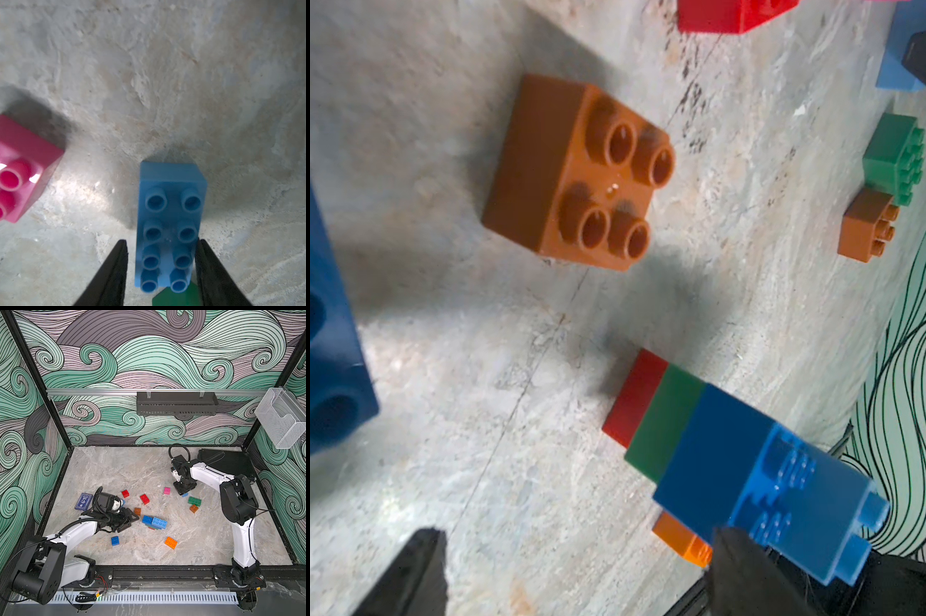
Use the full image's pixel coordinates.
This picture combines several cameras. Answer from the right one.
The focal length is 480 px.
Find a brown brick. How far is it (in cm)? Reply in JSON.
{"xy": [575, 173], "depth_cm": 9.4}
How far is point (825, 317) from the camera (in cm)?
37.3
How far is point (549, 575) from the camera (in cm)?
18.2
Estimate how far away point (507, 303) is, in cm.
12.0
